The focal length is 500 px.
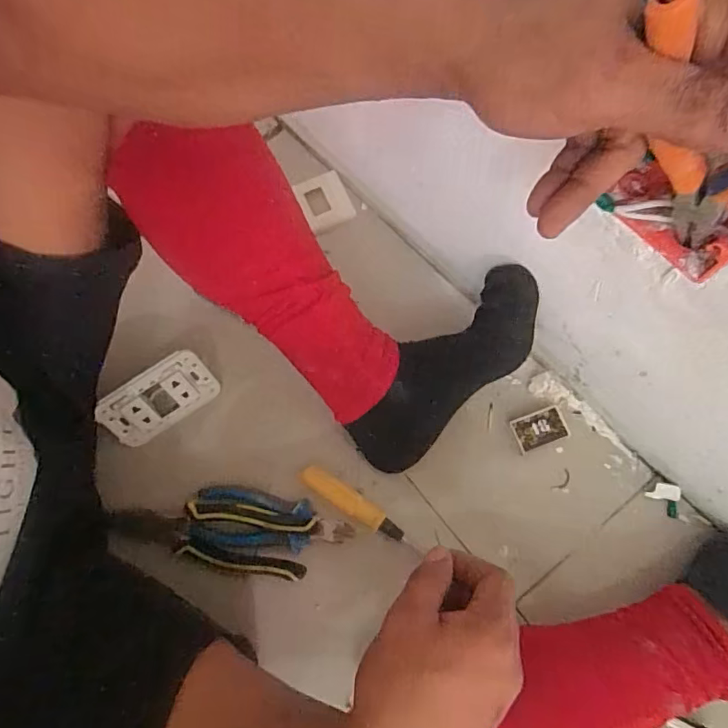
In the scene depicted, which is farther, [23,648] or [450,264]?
[450,264]

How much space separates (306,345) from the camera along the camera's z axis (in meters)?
0.440

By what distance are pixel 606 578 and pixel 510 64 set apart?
0.455m

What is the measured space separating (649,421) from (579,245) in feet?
0.613

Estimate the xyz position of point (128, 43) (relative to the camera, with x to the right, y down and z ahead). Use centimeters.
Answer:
(-10.7, -14.6, 24.8)

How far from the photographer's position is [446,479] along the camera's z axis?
1.690 feet

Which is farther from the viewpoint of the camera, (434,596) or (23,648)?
(23,648)

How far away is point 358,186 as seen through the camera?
0.614m

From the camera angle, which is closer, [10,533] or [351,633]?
[10,533]

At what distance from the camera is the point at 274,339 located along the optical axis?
455mm

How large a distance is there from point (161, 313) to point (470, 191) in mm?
461

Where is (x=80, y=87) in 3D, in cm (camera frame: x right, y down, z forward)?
(-13.7, -13.3, 26.3)

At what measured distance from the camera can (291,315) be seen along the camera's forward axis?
0.431 meters

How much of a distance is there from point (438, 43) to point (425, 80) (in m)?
0.015

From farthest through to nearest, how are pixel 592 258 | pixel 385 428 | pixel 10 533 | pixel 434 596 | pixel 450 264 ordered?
1. pixel 450 264
2. pixel 385 428
3. pixel 592 258
4. pixel 10 533
5. pixel 434 596

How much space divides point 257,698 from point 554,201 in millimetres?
358

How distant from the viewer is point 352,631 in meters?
0.487

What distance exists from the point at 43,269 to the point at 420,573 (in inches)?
15.01

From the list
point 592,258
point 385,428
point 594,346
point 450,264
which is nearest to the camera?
point 592,258

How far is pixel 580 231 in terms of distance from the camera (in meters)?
0.364

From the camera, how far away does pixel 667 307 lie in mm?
340

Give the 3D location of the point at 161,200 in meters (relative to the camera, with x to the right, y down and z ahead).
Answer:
(-0.154, -0.124, 0.405)

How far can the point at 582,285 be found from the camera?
403 mm
